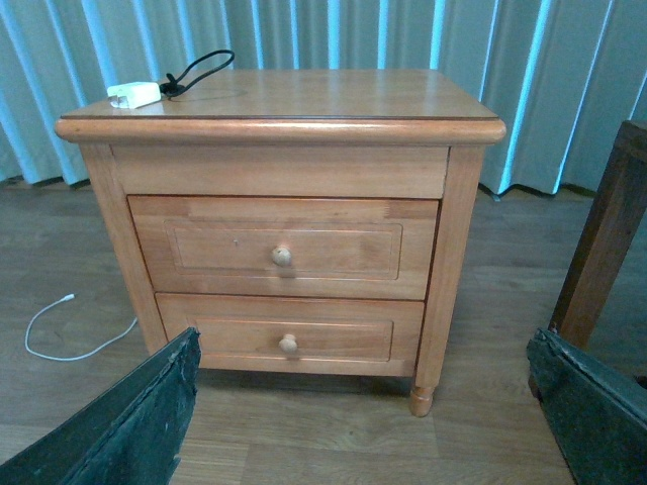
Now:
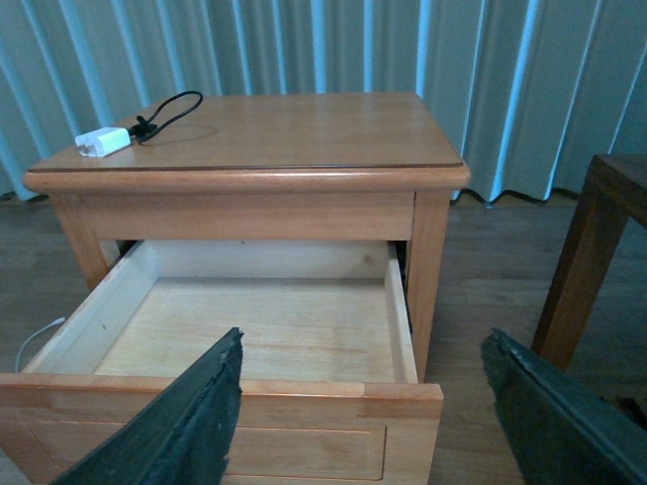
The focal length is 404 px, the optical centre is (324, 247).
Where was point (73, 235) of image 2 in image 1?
[100, 189]
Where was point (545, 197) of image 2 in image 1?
[553, 191]
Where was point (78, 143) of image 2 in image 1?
[110, 94]
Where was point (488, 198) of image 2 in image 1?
[497, 191]
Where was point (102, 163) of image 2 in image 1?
[135, 112]
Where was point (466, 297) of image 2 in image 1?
[478, 282]
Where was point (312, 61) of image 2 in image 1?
[327, 47]
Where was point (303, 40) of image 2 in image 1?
[319, 27]
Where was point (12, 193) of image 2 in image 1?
[19, 177]
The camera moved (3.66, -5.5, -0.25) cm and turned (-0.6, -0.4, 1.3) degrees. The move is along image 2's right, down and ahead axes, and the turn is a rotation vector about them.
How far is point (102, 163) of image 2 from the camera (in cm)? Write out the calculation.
Same point in image 1: (135, 112)
Lens distortion: small
Corrected for the turn = (135, 112) rotated by (0.6, 0.4, -1.3) degrees = (135, 112)
Parallax in y = 112 - 163 = -51 px
Pixels from centre = 112 - 247 = -135 px
Depth = (focal length × move down - pixels from centre × move ahead) / parallax = (404 × (-5.5) - (-135) × (-0.25)) / (-51) = (-2222 - 33.75) / (-51) = -2255.75 / (-51) = 44.2 cm
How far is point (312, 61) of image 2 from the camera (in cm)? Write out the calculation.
Same point in image 1: (327, 47)
Lens distortion: small
Corrected for the turn = (327, 47) rotated by (0.6, 0.4, -1.3) degrees = (325, 42)
Parallax in y = 42 - 61 = -19 px
Pixels from centre = 42 - 247 = -205 px
Depth = (focal length × move down - pixels from centre × move ahead) / parallax = (404 × (-5.5) - (-205) × (-0.25)) / (-19) = (-2222 - 51.25) / (-19) = -2273.25 / (-19) = 119.6 cm
